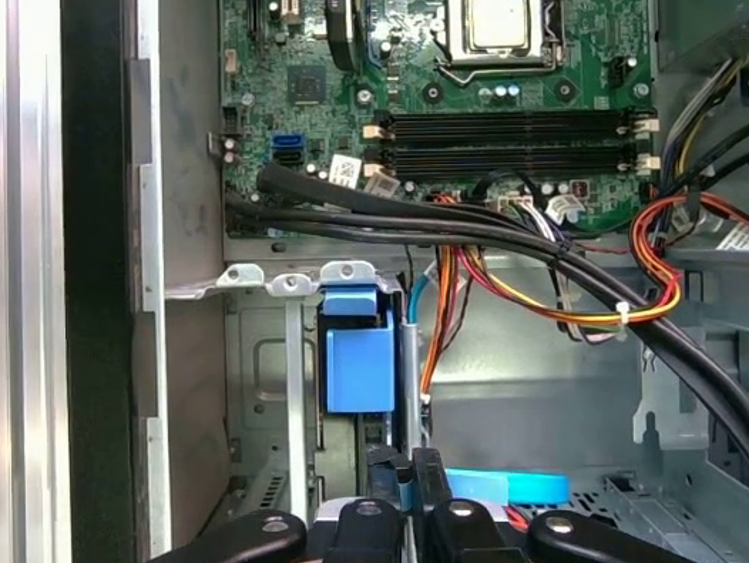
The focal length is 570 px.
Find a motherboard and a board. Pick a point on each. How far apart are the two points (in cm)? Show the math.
Motherboard: at (422, 44), depth ≈ 32.2 cm
Board: at (282, 83), depth ≈ 32.2 cm
Gap across the image ≈ 8.3 cm
Depth gap = 32.2 - 32.2 = 0.0 cm
Straight-line distance = √(gap across the image² + depth gap²) = √(8.3² + 0.0²) = 8.3 cm
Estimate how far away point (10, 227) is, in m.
0.337
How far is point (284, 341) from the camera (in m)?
0.332
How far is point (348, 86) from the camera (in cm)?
32.1
